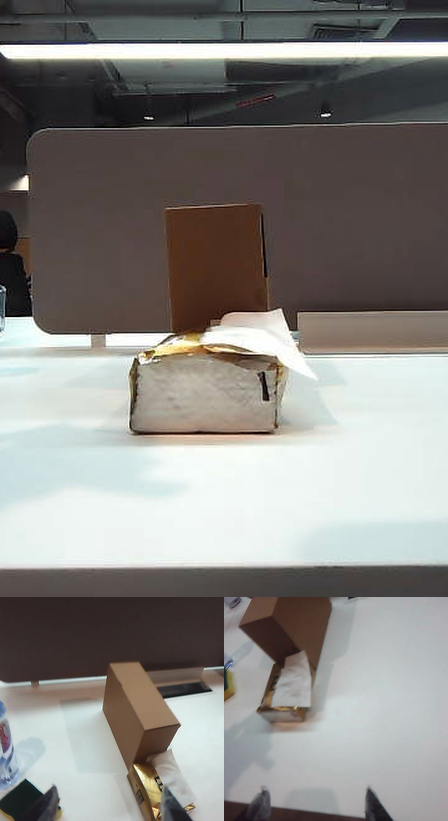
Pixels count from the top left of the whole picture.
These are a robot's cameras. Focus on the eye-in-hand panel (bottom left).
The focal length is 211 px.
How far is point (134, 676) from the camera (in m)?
0.546
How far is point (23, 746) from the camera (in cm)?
53.3
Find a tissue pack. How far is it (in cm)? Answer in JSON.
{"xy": [151, 788], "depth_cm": 46.2}
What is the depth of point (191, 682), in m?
0.932
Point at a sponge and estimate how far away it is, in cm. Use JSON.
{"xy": [21, 799], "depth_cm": 41.9}
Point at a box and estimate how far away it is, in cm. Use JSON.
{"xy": [138, 713], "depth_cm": 45.4}
